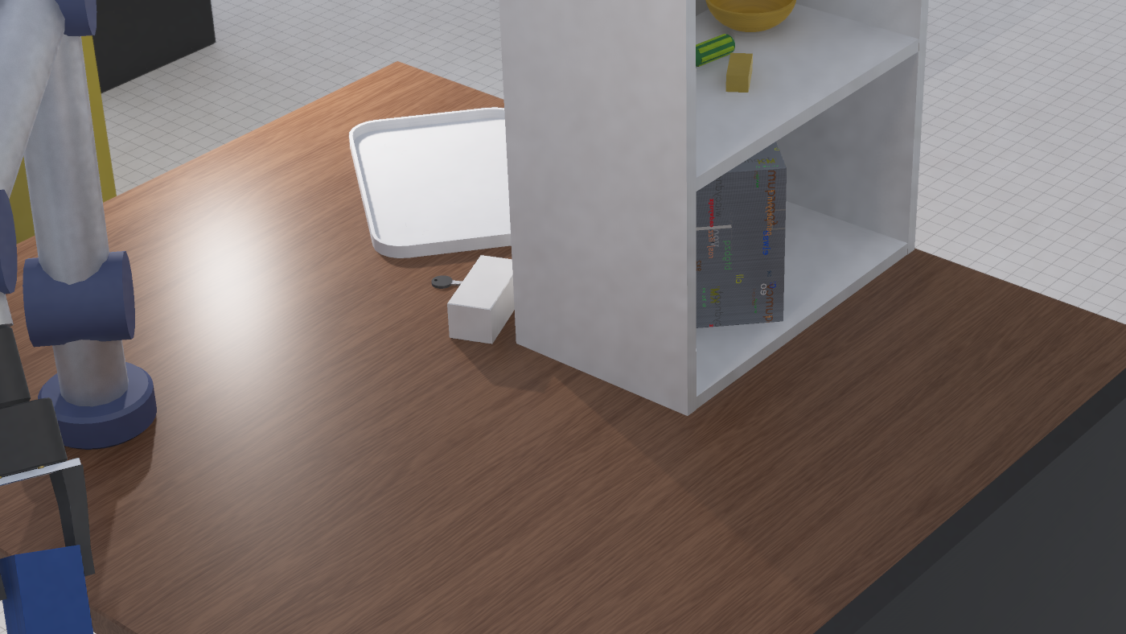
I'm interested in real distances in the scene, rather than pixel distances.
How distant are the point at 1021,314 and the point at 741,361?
29.5cm

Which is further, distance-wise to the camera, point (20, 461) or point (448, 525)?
point (448, 525)

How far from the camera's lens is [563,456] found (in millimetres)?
2016

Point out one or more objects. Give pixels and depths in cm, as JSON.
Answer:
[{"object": "block", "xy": [739, 72], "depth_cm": 208.7}]

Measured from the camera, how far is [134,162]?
13.043 feet

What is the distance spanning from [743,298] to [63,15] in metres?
0.690

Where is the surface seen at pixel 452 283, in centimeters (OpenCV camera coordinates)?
(-11.2, -3.4, 227.8)

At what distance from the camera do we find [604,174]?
2.001 m

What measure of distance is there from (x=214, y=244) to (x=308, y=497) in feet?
1.576

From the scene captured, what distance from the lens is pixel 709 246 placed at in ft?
6.965

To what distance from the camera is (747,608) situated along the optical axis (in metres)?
1.825

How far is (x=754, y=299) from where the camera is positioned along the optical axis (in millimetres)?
2158

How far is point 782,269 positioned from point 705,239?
0.274 ft

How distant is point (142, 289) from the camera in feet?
7.525

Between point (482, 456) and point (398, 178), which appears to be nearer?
point (482, 456)

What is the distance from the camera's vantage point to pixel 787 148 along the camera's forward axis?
2.349m

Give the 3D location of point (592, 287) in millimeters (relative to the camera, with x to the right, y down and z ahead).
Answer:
(27, -27, 2076)

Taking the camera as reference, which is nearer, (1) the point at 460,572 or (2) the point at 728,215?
(1) the point at 460,572
